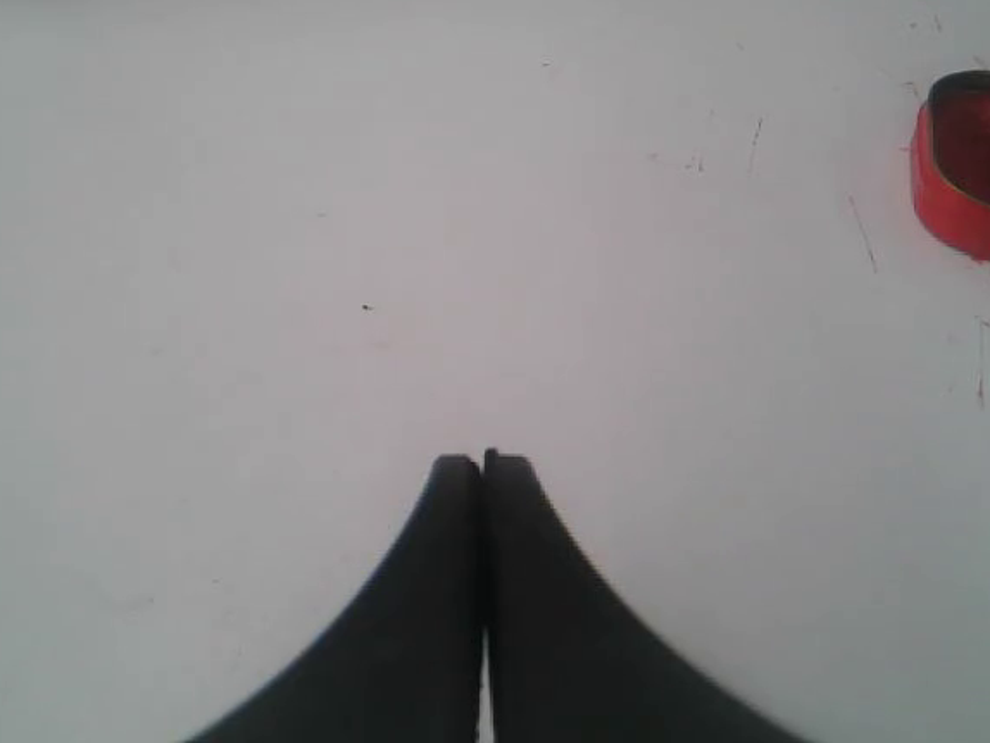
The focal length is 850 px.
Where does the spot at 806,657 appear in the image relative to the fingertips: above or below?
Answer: below
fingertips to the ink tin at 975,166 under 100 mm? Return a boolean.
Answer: false
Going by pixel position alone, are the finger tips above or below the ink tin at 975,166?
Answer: below
